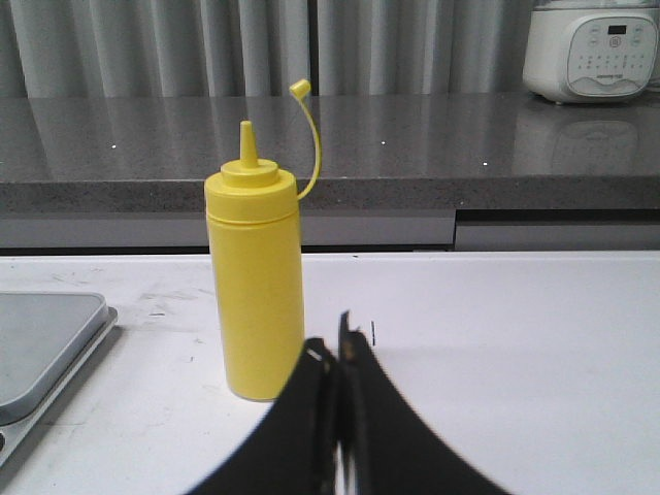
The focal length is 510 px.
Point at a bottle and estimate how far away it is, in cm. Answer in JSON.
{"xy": [255, 294], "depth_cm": 34.0}
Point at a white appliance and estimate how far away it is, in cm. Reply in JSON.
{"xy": [593, 50], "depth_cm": 82.7}
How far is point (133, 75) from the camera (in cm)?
116.4
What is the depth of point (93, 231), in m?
0.61
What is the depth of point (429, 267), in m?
0.57
